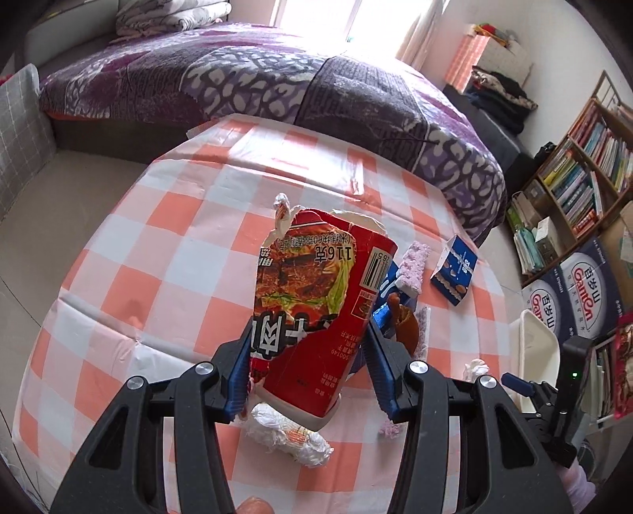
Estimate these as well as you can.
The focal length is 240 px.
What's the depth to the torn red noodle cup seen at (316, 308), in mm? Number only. 87
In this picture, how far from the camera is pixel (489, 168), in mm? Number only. 431
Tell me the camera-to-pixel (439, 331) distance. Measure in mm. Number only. 263
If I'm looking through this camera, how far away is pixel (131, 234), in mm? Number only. 220
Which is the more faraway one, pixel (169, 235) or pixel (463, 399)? pixel (169, 235)
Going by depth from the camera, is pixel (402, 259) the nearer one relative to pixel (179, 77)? Yes
